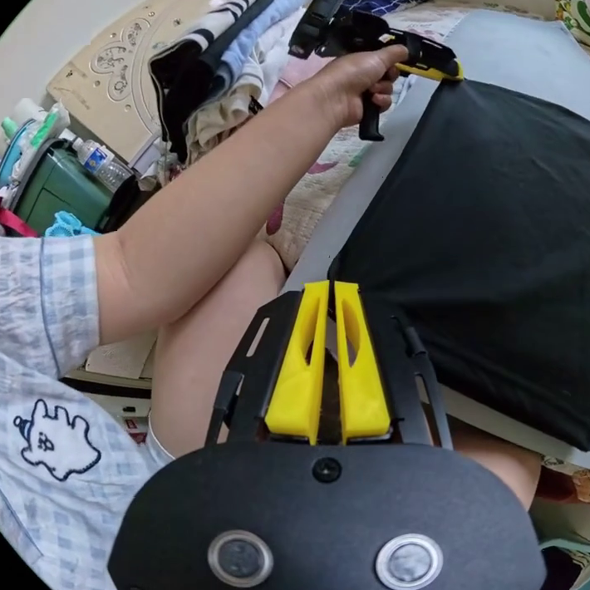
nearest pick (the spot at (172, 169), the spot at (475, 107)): the spot at (475, 107)
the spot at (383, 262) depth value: 22.6 centimeters
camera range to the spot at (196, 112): 36.6 centimeters
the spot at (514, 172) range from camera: 17.6 centimeters
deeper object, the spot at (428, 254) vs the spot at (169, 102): the spot at (169, 102)
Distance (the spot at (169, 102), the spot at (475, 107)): 57.4 centimeters
